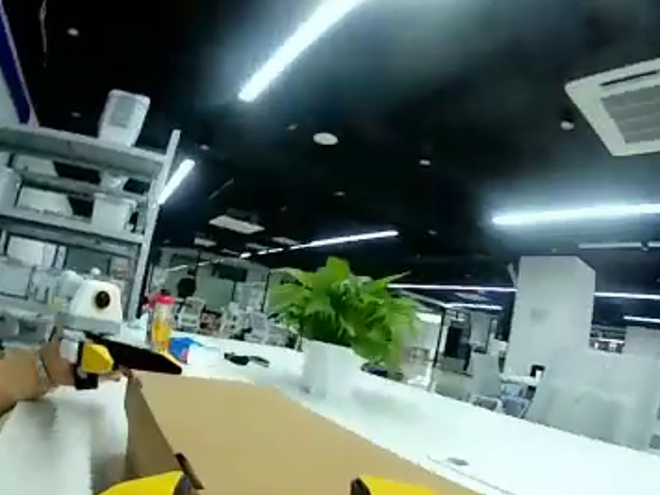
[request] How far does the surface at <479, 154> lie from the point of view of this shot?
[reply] 3.24 m
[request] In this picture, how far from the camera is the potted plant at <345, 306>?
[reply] 0.89 m
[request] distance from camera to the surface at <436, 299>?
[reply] 5.61 m
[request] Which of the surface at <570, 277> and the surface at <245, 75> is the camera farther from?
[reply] The surface at <570, 277>
